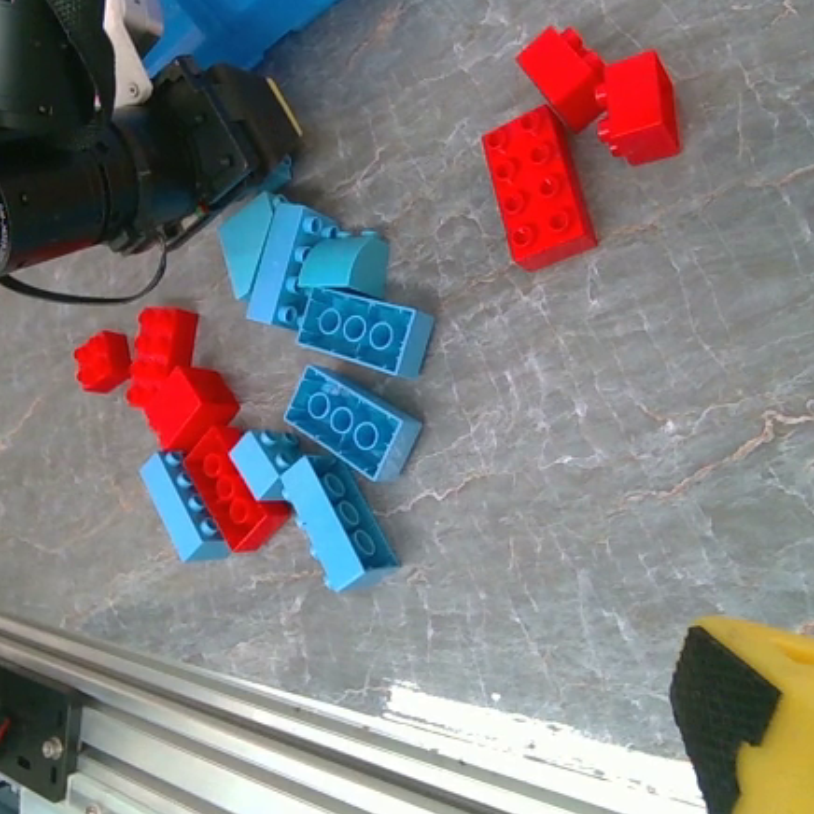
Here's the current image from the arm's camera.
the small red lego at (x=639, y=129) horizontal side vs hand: right
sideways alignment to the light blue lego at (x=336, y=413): right by 7 mm
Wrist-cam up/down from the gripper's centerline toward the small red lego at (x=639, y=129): up
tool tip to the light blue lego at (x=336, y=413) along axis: 242 mm
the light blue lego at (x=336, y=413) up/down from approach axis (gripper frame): down by 99 mm
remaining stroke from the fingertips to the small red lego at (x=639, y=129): 221 mm
